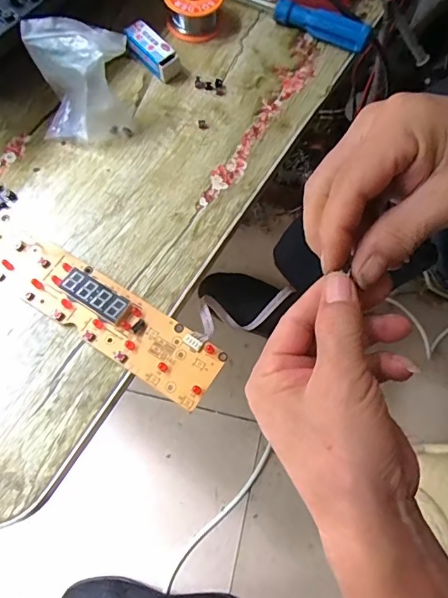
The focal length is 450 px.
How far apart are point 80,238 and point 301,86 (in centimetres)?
23.7

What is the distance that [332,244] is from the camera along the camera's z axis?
24.2cm

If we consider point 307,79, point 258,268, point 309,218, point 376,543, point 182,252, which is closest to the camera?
point 376,543

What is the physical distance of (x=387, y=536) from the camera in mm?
211

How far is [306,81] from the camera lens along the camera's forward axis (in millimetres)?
408

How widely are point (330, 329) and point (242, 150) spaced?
0.681 feet

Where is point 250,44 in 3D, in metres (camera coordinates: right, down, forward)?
(0.025, -0.238, 0.423)

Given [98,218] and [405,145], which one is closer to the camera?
[405,145]

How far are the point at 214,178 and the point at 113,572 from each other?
61.9cm

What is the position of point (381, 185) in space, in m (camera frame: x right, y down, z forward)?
(0.080, -0.058, 0.231)

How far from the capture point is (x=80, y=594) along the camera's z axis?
632mm

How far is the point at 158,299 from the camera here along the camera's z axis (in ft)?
1.092

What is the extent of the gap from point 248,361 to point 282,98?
0.473 m

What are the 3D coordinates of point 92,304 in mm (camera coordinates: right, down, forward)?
(-93, 4, 319)

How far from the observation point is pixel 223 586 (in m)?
0.680

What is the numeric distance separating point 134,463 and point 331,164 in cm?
62.2

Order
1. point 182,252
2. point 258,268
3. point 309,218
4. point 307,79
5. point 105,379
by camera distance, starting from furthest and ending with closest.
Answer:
point 258,268, point 307,79, point 182,252, point 105,379, point 309,218

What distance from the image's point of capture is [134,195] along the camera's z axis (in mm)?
363

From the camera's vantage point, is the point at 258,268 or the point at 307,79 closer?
the point at 307,79

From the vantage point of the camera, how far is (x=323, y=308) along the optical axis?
244 mm

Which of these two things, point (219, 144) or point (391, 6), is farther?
point (391, 6)

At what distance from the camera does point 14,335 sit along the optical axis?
322mm

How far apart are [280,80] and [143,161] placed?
0.148 m
